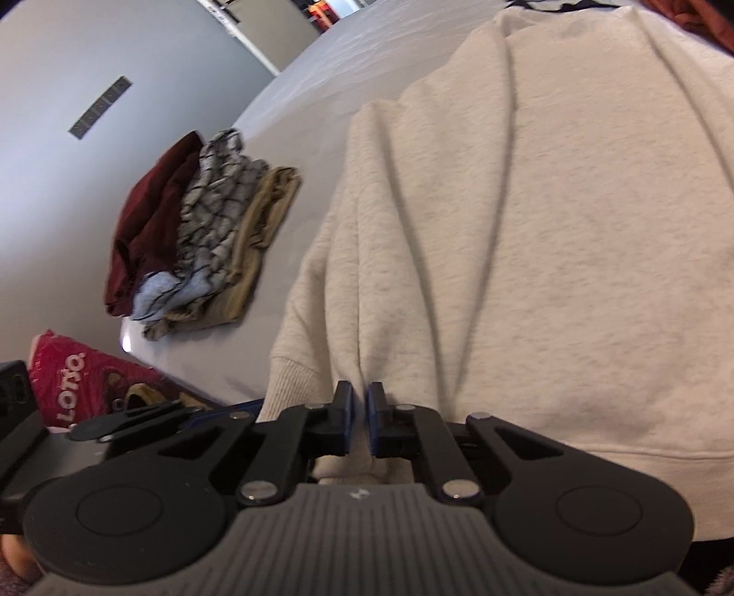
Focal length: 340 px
Checking: how far is the sweatshirt at x=551, y=229 from the point at x=440, y=267, in inches?
Answer:
3.1
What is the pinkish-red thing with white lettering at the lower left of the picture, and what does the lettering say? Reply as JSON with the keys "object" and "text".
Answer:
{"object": "bag", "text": "LOTSO"}
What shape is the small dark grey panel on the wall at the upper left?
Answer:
It is a long, narrow rectangle.
How far from the camera would you say the sweatshirt at x=551, y=229 is, in inches?
Answer:
7.6
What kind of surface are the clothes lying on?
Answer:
a smooth grey tabletop
How much distance separates the camera from the point at x=511, y=471, in inches?
Answer:
2.4
